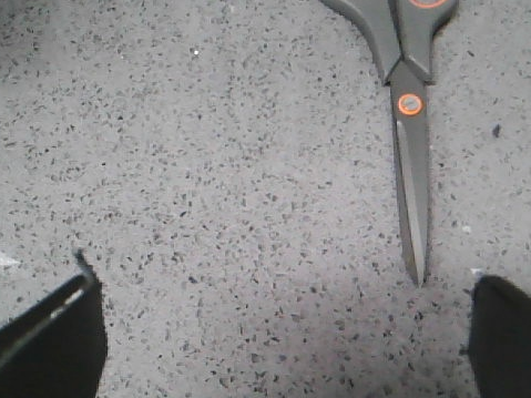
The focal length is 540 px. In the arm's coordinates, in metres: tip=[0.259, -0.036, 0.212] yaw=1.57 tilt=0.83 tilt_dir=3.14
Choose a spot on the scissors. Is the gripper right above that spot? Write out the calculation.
Scissors: pixel (398, 29)
Going straight down, the gripper lands at: (299, 368)
Gap right in the image ≈ 0.054 m
Gap up in the image ≈ 0.155 m
Image right, in the arm's axes = (cos(yaw), sin(yaw)) = (cos(1.57), sin(1.57)) = (0.001, 1.000)
Image up, in the arm's axes = (-sin(yaw), cos(yaw)) = (-1.000, 0.001)
Move = gap right × image right + gap up × image up = 0.054 × (0.001, 1.000) + 0.155 × (-1.000, 0.001) = (-0.155, 0.054) m
New position = tip + move = (0.259, -0.036) + (-0.155, 0.054) = (0.104, 0.018) m
Distance to move = √((-0.155)² + 0.054²) = 0.164 m
Lined up (within 0.02 m)? 0.164 ≥ 0.02, so no
